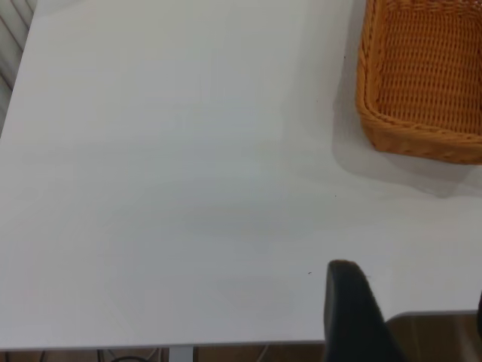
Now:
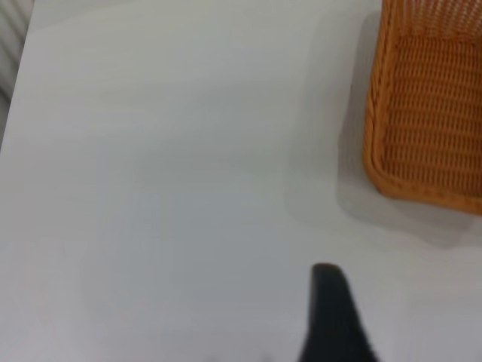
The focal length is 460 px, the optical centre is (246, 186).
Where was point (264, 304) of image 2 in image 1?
[264, 254]
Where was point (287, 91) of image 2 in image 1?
[282, 62]
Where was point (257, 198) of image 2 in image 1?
[255, 158]
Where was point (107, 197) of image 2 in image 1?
[108, 161]
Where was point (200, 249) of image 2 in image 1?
[200, 205]
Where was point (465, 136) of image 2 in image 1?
[457, 95]
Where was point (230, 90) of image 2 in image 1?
[227, 63]
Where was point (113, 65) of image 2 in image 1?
[114, 44]
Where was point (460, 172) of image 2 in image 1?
[454, 127]
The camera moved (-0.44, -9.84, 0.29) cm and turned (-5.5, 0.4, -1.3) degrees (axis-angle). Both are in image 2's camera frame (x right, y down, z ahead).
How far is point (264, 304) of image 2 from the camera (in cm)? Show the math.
Same point in image 1: (264, 254)
Lens distortion: small
With the camera's turn undone = (264, 254) rotated by (5.5, -0.4, 1.3) degrees = (260, 210)
Parallax in y = 210 - 304 = -94 px
Pixels from centre = 210 - 186 = 24 px
Depth = (focal length × move down - pixels from centre × move ahead) / parallax = (460 × (-9.84) - 24 × 0.29) / (-94) = (-4526.4 - 6.96) / (-94) = -4533.36 / (-94) = 48.2 cm
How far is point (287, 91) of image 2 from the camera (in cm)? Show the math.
Same point in image 1: (282, 62)
Lens distortion: small
With the camera's turn undone = (282, 62) rotated by (5.5, -0.4, 1.3) degrees = (283, 14)
Parallax in y = 14 - 91 = -77 px
Pixels from centre = 14 - 186 = -172 px
Depth = (focal length × move down - pixels from centre × move ahead) / parallax = (460 × (-9.84) - (-172) × 0.29) / (-77) = (-4526.4 - (-49.88)) / (-77) = -4476.52 / (-77) = 58.1 cm
